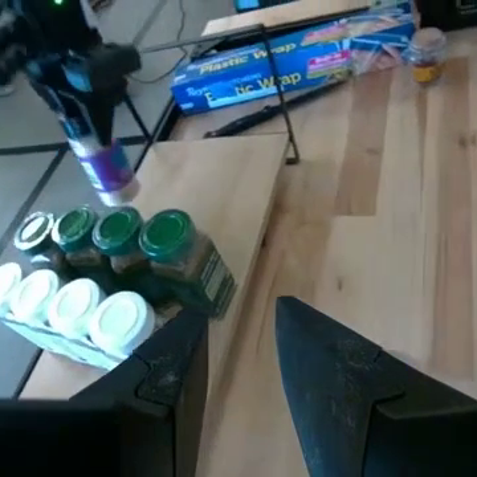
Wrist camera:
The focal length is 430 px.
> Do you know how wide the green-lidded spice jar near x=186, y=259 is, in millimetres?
Around 47 mm.
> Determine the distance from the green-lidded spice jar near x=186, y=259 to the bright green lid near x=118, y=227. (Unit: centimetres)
Around 6.5 cm.
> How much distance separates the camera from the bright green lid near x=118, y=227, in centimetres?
Around 35.2 cm.
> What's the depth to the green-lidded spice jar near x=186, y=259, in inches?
Around 13.0 in.
